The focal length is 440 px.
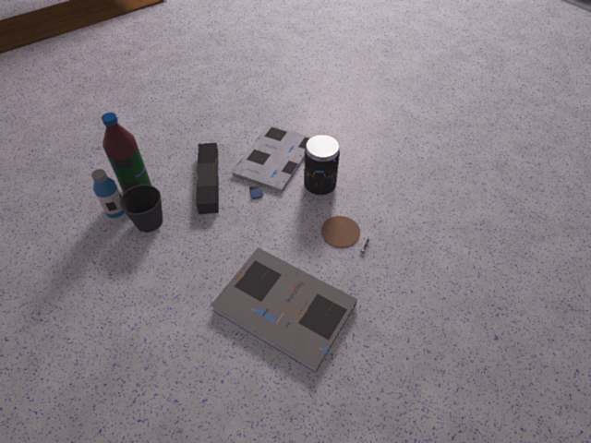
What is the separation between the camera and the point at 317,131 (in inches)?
48.67

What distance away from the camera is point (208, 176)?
42.27 inches

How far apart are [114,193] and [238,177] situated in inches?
11.72

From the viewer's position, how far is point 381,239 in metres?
1.002

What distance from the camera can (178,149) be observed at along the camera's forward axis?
118.6 centimetres

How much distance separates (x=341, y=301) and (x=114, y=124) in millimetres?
594

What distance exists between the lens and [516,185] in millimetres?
1110

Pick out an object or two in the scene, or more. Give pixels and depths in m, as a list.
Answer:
- cup [142,203]: 1.025 m
- bottle [107,194]: 0.978 m
- jar [321,164]: 0.998 m

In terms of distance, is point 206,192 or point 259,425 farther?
point 206,192

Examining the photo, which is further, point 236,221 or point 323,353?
point 236,221

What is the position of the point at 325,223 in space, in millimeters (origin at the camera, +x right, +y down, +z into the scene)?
(70, 5, 1024)

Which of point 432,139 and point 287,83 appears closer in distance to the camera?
point 432,139

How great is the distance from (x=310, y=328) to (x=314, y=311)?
0.036 meters

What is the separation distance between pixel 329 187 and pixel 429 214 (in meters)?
0.247

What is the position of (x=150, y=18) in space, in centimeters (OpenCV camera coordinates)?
(-53.4, -75.0, 163.2)

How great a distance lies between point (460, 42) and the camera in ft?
5.036

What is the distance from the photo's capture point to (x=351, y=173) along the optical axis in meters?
1.134

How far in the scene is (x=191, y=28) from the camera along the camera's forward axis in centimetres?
159.1
